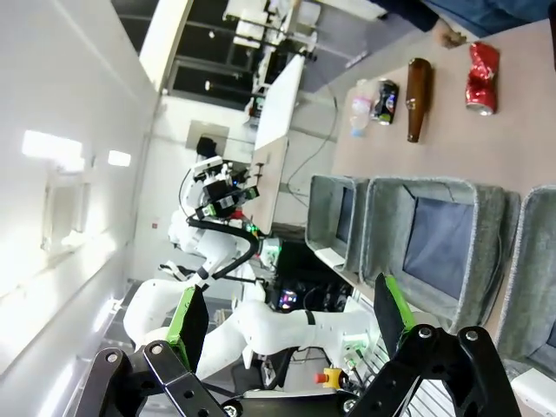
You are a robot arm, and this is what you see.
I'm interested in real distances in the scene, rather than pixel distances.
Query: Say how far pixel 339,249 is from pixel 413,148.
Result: Approximately 33.4 cm.
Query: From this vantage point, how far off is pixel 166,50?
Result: Approximately 417.3 cm.
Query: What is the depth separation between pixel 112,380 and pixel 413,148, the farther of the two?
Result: Approximately 54.9 cm.
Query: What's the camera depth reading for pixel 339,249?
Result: Approximately 83.2 cm.
